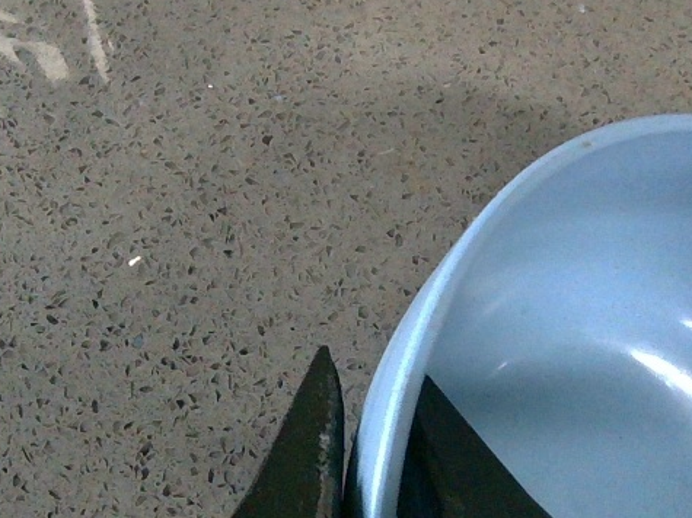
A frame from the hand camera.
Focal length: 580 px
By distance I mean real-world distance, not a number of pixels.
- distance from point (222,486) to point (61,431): 40 mm
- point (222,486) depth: 133 mm
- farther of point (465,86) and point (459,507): point (465,86)
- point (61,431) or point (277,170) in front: point (61,431)
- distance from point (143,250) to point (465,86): 107 mm
